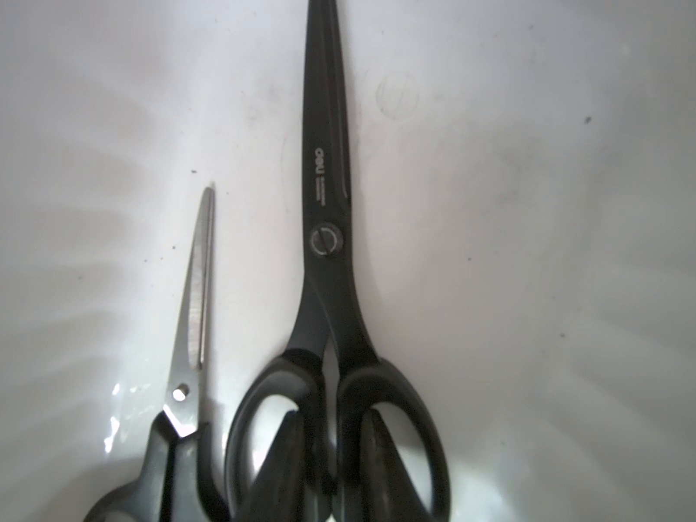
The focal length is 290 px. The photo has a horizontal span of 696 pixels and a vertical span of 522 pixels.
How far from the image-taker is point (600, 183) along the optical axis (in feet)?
0.282

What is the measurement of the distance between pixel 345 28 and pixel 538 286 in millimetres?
93

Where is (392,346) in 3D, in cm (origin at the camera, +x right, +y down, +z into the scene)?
(1.4, 2.6, 9.5)

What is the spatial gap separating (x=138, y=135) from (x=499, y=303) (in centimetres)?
12.7

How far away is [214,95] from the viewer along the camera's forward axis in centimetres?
9.1

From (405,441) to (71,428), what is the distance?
0.406 ft

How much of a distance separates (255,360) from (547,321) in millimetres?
93

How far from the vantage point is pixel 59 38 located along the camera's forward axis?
9.0 centimetres

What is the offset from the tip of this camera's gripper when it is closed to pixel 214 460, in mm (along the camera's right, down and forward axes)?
(-45, 18, 9)

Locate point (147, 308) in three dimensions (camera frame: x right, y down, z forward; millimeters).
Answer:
(-71, 16, 99)

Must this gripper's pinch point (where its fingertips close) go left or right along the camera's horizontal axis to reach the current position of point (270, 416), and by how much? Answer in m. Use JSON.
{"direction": "left", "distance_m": 0.022}

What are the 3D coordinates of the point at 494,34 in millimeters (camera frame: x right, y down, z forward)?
(41, -60, 84)

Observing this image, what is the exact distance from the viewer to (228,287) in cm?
9.6

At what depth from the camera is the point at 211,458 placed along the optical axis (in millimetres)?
104

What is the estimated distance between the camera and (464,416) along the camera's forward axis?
0.316 feet

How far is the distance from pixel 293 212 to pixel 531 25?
0.083 meters

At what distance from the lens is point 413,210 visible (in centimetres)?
9.1

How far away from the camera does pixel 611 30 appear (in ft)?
0.269

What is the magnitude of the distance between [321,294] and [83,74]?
0.103 metres

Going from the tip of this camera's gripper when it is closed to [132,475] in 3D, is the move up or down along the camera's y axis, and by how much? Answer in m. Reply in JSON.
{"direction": "down", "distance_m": 0.026}

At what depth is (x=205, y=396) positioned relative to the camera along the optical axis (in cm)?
10.1

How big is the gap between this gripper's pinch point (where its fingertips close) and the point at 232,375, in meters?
0.039
